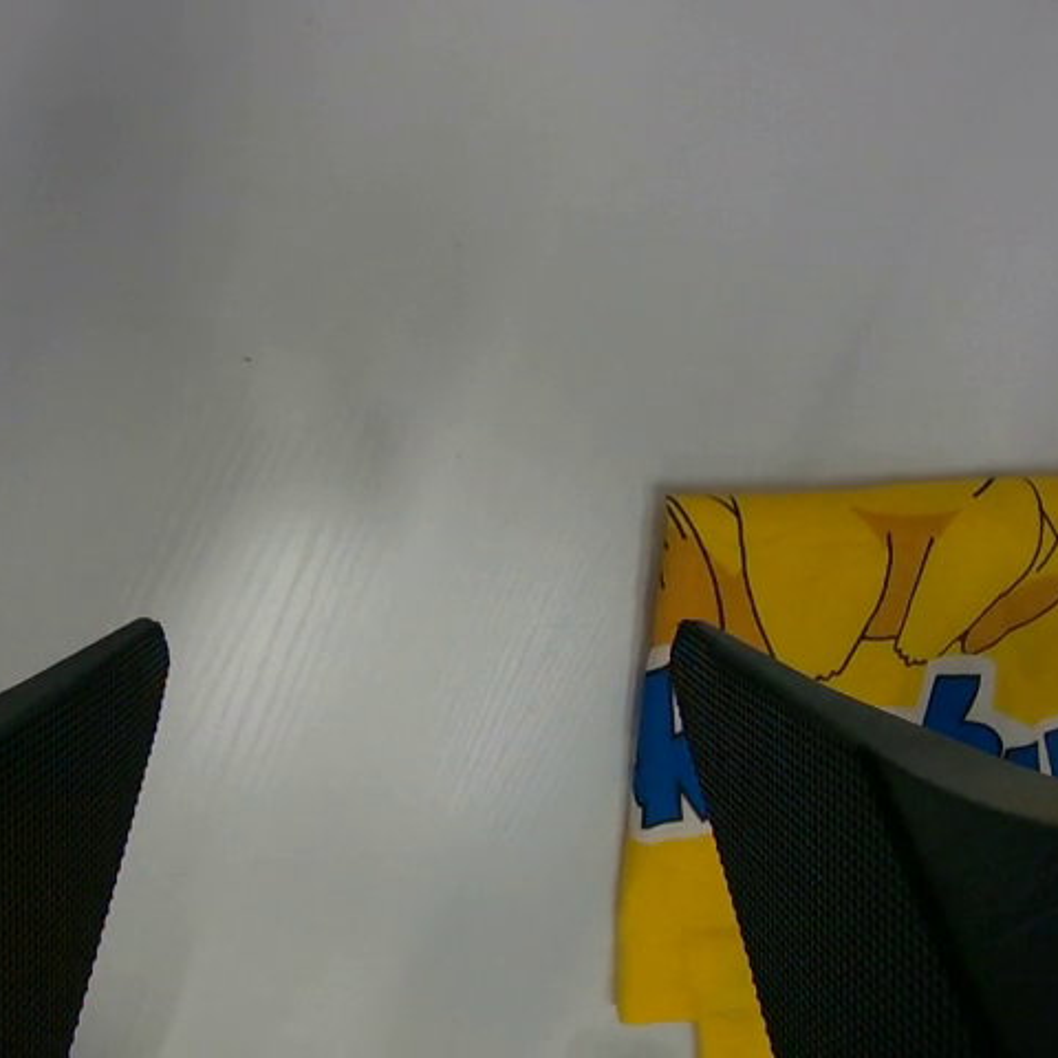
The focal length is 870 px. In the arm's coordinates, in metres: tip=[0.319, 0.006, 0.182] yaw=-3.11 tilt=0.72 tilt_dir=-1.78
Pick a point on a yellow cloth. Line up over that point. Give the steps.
Yellow cloth: pixel (970, 607)
Where the gripper would land: (323, 502)
Error right in the picture ≈ 0.276 m
Error up in the picture ≈ -0.051 m
Picture right, in the arm's axes = (cos(yaw), sin(yaw)) = (cos(-3.11), sin(-3.11)) = (-1.000, -0.032)
Picture up, in the arm's axes = (-sin(yaw), cos(yaw)) = (0.032, -1.000)
Move = error right * picture right + error up * picture up = 0.276 * (-1.000, -0.032) + (-0.051) * (0.032, -1.000) = (-0.278, 0.042) m
New position = tip + move = (0.319, 0.006) + (-0.278, 0.042) = (0.041, 0.048) m
Distance to move = sqrt((-0.278)^2 + 0.042^2) = 0.281 m
Already lined up (within 0.02 m)? 0.281 >= 0.02, so no
